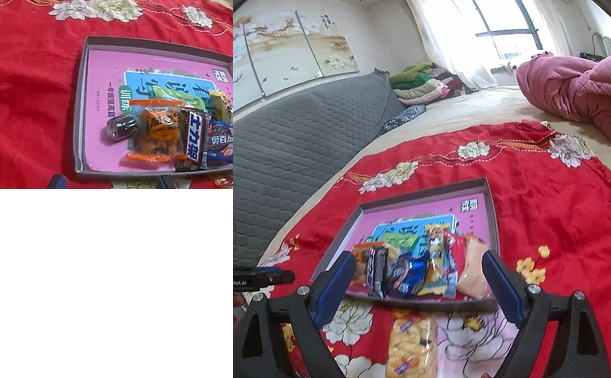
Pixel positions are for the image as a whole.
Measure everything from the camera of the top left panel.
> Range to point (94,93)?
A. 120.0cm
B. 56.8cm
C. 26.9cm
C
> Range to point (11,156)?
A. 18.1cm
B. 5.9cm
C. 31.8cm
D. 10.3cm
A
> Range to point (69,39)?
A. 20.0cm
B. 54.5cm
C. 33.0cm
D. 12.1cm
C
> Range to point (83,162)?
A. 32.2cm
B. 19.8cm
B
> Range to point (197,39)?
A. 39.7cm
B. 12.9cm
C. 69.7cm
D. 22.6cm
A
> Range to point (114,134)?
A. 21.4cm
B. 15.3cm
A
